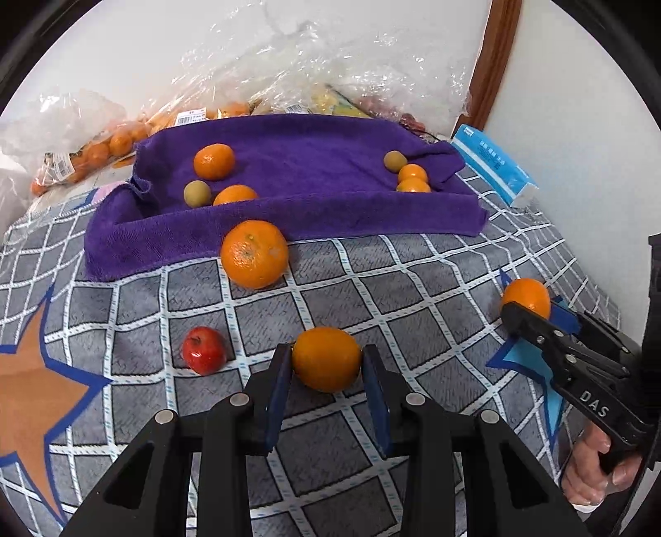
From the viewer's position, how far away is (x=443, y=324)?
15.8 cm

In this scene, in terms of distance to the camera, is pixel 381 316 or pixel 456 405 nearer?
pixel 456 405

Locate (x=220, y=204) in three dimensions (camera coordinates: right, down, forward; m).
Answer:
(-0.066, -0.051, 0.144)

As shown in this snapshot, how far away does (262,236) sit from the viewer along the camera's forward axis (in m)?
0.140

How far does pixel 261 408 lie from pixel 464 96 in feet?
2.018

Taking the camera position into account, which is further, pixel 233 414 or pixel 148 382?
pixel 148 382

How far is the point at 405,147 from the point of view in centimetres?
29.2

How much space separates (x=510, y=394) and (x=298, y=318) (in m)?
0.148

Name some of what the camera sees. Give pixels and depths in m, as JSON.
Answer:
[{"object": "purple terry towel", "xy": [313, 215], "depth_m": 0.171}, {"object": "checked cloth", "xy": [413, 289], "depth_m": 0.173}, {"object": "small glossy red apple", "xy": [204, 350], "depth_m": 0.109}, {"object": "large pebbled orange", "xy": [254, 252], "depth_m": 0.136}]

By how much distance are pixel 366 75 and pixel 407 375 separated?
0.403 meters

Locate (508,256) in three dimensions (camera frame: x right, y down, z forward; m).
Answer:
(0.187, -0.031, 0.210)

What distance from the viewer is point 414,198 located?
0.190 metres

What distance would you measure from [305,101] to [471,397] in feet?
1.334

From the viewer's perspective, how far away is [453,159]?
0.242 meters

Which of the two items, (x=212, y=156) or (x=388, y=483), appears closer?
(x=388, y=483)

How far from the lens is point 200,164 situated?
0.195m

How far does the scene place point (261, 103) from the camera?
302 mm

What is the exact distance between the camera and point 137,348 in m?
0.113
